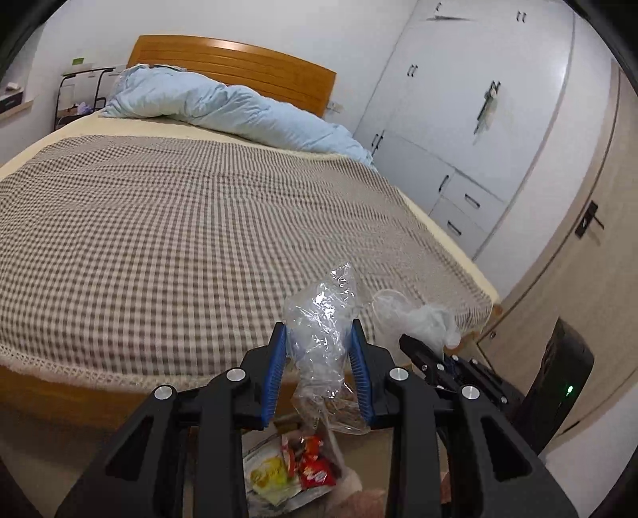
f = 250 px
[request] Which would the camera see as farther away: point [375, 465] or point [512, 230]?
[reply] Point [512, 230]
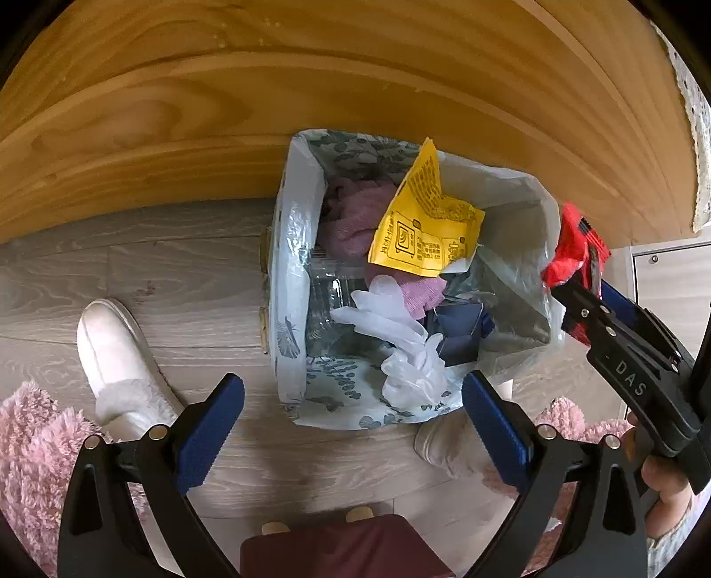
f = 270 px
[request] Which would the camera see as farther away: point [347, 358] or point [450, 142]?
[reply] Point [347, 358]
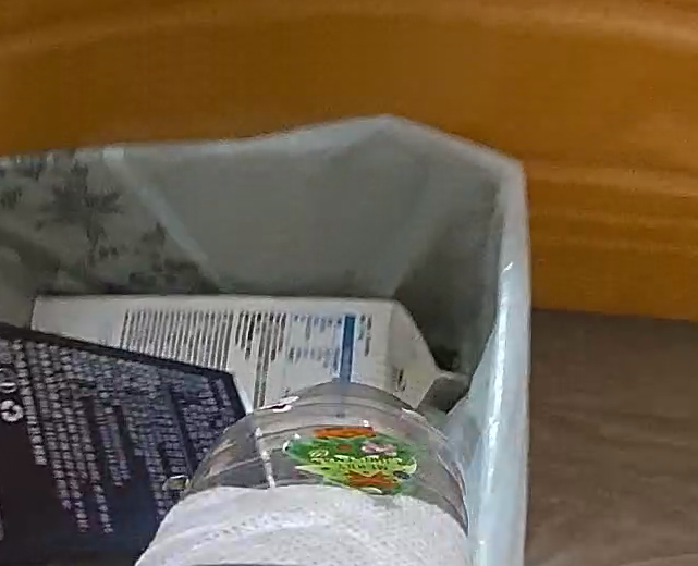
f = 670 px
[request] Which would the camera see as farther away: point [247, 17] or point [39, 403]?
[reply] Point [247, 17]
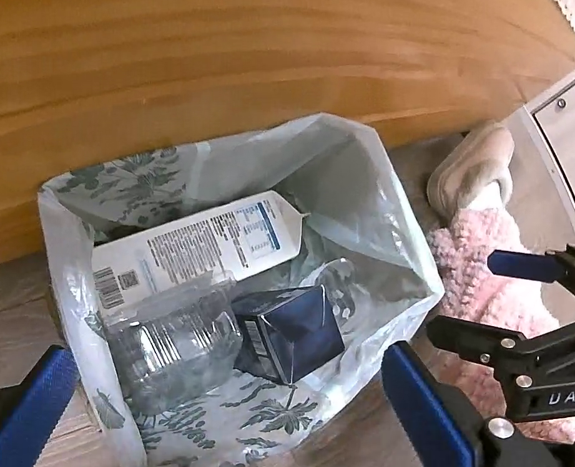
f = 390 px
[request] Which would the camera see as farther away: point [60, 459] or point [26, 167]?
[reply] Point [60, 459]
